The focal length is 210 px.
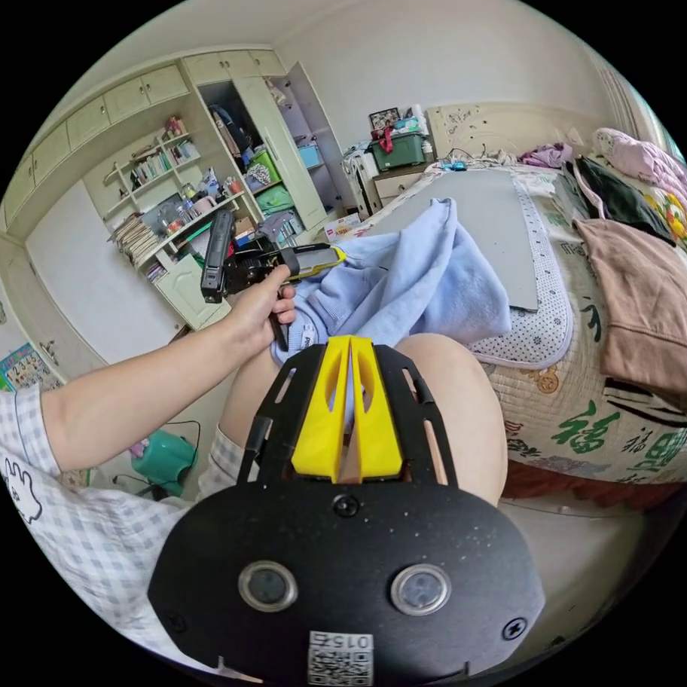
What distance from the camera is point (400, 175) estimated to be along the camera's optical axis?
157.1 cm

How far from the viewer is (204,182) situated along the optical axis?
5.425 ft

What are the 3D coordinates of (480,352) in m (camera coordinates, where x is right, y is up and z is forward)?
(0.191, -0.014, 0.258)

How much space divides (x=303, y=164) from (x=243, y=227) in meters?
1.139

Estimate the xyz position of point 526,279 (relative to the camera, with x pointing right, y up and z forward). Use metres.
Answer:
(0.292, 0.101, 0.253)

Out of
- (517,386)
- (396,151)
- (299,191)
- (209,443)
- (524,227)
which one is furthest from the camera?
(299,191)

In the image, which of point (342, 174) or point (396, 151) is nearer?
point (396, 151)

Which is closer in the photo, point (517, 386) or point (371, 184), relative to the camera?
point (517, 386)

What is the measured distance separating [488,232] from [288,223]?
2453 mm

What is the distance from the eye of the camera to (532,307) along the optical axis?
0.218 m

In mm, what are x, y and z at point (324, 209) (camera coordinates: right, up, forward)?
(-264, 1774, 2496)

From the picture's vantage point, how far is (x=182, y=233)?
145.2 centimetres

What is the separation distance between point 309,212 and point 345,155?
83.5 centimetres

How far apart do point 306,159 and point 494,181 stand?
2400 mm

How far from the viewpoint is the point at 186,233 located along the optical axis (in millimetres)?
1485

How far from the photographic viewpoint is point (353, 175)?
1827 mm

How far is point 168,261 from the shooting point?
140.5cm

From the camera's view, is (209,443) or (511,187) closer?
(511,187)

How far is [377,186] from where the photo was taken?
1761mm

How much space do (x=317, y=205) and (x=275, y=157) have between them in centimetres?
82.5

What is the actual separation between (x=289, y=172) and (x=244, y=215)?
29.75 inches

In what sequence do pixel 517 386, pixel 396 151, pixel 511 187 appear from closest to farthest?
pixel 517 386
pixel 511 187
pixel 396 151

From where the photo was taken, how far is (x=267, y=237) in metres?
1.601
